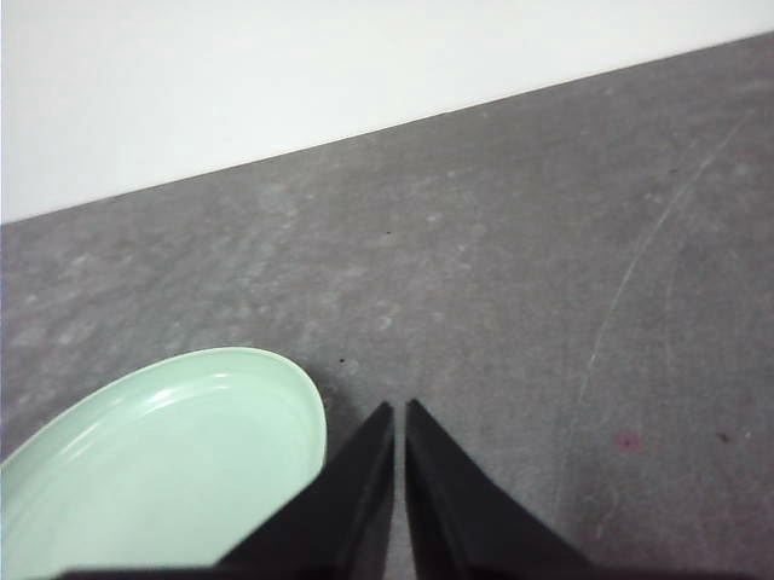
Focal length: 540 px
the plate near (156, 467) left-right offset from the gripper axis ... 132 millimetres left
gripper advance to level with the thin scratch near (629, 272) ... 210 millimetres
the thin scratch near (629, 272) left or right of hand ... right
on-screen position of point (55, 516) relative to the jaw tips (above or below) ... below
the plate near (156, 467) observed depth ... 301 millimetres
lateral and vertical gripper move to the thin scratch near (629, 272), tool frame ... 141 millimetres right, 40 millimetres down
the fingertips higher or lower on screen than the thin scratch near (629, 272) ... lower
